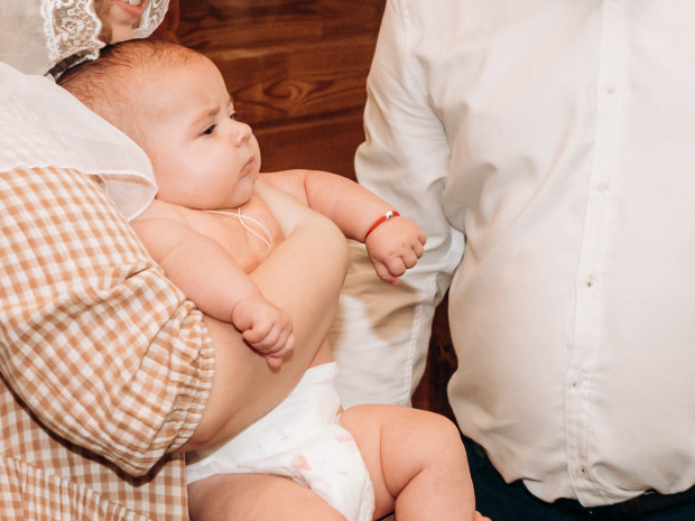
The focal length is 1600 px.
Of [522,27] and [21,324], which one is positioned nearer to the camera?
[21,324]

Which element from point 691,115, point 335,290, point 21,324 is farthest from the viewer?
point 691,115

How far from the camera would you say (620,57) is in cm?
208

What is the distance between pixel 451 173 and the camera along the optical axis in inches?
86.9

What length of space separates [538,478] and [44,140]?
0.97 metres

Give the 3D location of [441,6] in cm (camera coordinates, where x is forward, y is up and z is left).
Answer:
(224, 36, -13)

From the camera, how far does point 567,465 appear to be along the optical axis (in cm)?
206

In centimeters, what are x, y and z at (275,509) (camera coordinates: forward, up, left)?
(153, -23, 7)

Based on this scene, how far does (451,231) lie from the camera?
2.32 metres

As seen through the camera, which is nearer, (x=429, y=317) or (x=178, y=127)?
(x=178, y=127)

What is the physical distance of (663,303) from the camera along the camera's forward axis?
201 cm

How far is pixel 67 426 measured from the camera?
1328 millimetres

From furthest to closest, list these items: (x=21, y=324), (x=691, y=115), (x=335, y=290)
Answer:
1. (x=691, y=115)
2. (x=335, y=290)
3. (x=21, y=324)

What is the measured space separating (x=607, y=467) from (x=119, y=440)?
2.93ft

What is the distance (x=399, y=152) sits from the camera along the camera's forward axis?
7.48 feet

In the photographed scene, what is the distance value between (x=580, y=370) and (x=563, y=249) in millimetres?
158

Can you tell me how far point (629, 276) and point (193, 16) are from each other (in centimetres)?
131

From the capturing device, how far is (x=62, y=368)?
1.31 m

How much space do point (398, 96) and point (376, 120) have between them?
7 cm

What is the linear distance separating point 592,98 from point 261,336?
2.69ft

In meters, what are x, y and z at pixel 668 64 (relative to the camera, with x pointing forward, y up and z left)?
(2.05, 0.25, -0.42)

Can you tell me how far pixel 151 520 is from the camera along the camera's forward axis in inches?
58.9

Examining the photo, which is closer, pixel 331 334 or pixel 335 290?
pixel 335 290
